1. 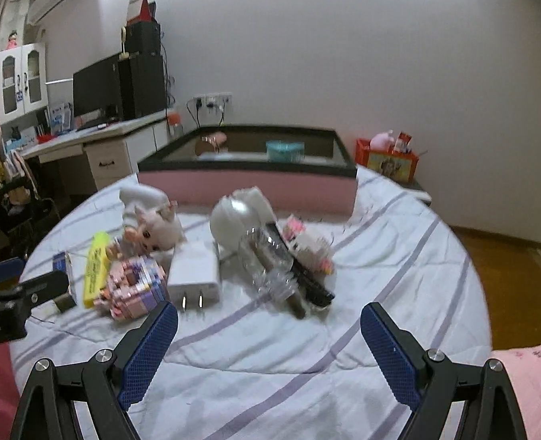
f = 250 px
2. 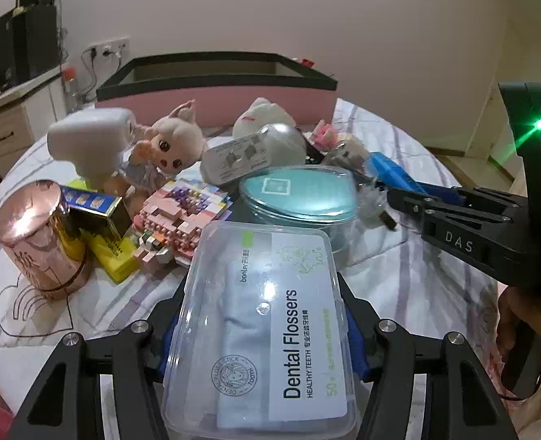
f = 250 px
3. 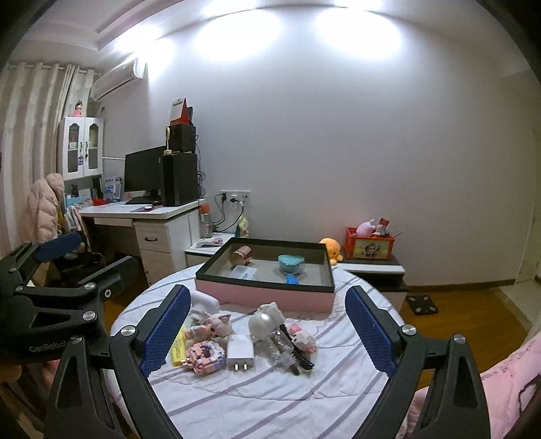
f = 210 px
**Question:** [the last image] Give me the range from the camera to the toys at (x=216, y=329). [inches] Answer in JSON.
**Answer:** {"estimate_in": 11.2}

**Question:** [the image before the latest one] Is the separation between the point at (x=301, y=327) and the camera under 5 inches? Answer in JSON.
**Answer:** {"estimate": true}

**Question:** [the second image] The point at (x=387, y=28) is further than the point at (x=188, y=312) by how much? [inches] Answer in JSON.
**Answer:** {"estimate_in": 44.6}

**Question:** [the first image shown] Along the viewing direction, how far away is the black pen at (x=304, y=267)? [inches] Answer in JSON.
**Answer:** {"estimate_in": 7.1}

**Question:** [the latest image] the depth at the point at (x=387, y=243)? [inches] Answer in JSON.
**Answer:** {"estimate_in": 48.8}

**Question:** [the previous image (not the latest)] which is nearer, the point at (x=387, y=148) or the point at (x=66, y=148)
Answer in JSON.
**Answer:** {"estimate": "point at (x=66, y=148)"}

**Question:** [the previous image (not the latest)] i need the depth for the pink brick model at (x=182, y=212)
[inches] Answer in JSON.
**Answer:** {"estimate_in": 5.0}

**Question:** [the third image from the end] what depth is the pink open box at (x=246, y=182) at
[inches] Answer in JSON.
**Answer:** {"estimate_in": 11.1}

